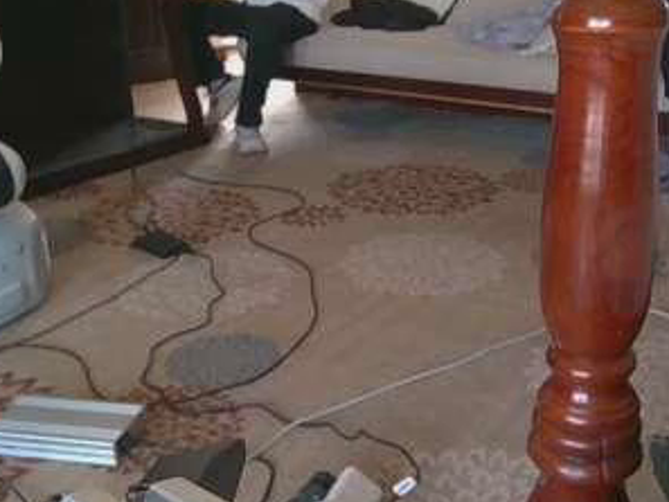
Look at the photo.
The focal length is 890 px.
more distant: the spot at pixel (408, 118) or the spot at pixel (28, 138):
The spot at pixel (408, 118).
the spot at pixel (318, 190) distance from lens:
3.00 metres.
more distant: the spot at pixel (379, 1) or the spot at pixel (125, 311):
The spot at pixel (379, 1).
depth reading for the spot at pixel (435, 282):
2.26 metres.
